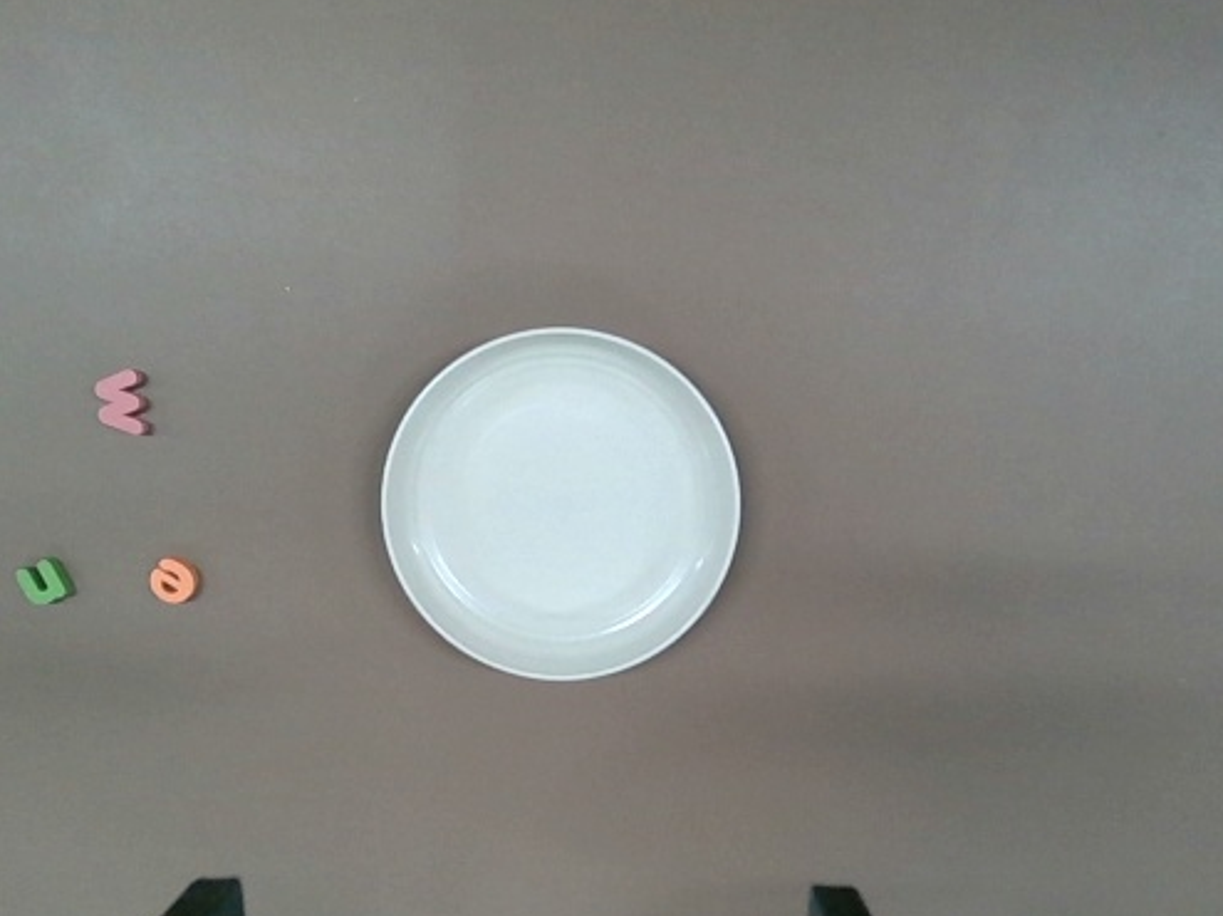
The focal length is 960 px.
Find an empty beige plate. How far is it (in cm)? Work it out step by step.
Position in the image: (560, 503)
Endpoints: (380, 503), (741, 503)
Apparent size = 741 - 380 = 361 px
Real size: about 20.0 cm
Distance = focal length * real size / apparent size = 960 * 20.0 / 361 = 53.2 cm
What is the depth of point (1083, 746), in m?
0.589
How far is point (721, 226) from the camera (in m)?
0.520
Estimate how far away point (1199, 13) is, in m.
0.496
